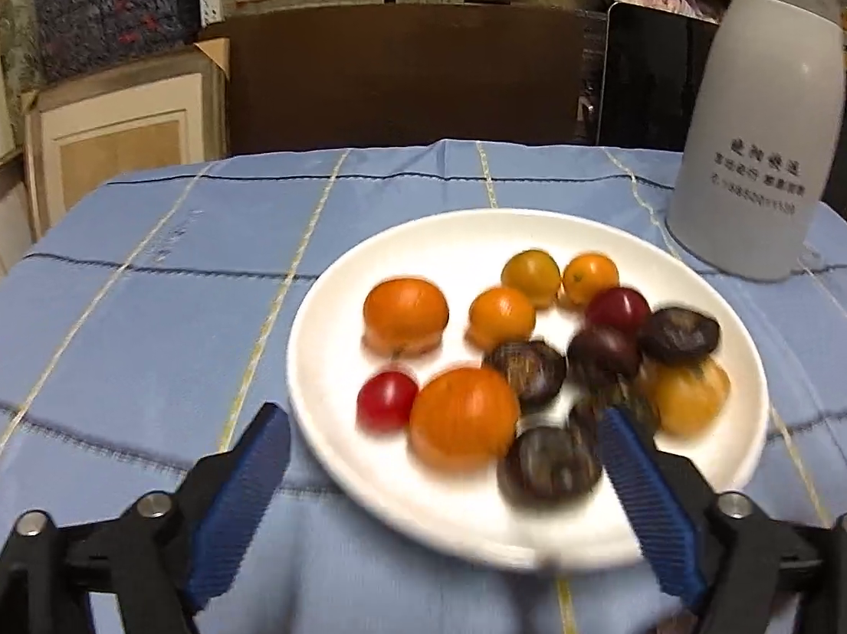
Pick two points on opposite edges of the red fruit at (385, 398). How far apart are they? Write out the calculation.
Real size: about 3.0 cm
Edges: (375, 431), (395, 370)
Apparent size = sqrt((395 - 375)^2 + (431 - 370)^2) = 64 px
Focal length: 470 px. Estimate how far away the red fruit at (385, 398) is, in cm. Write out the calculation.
Distance = focal length * real size / apparent size = 470 * 3.0 / 64 = 22.0 cm
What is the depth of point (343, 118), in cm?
101.5
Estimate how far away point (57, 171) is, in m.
0.906
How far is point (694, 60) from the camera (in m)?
0.964
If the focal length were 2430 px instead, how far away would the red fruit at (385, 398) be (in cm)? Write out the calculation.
Distance = focal length * real size / apparent size = 2430 * 3.0 / 64 = 113.9 cm
